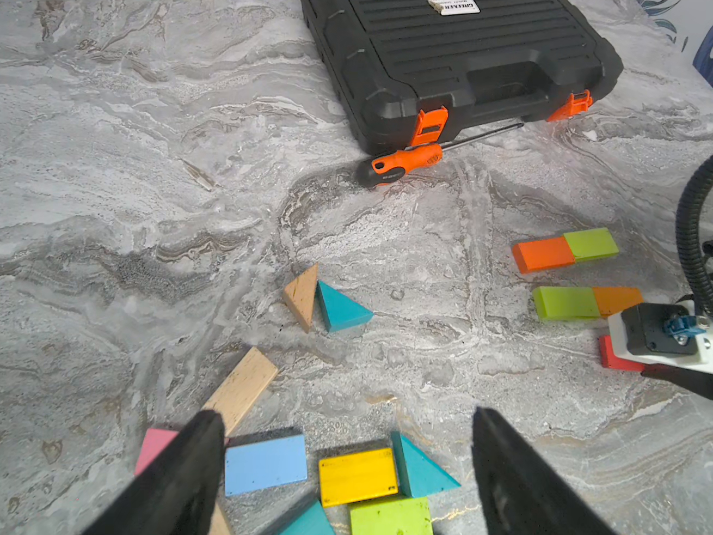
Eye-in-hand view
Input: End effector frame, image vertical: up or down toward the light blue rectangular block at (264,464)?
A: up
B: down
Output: B
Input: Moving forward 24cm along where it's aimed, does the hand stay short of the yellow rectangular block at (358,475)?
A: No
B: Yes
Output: A
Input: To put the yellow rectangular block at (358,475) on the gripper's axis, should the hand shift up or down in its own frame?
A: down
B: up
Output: A
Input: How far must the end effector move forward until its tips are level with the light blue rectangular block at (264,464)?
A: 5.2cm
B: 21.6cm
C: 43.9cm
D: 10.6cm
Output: D
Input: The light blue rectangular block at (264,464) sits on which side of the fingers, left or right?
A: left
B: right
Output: A
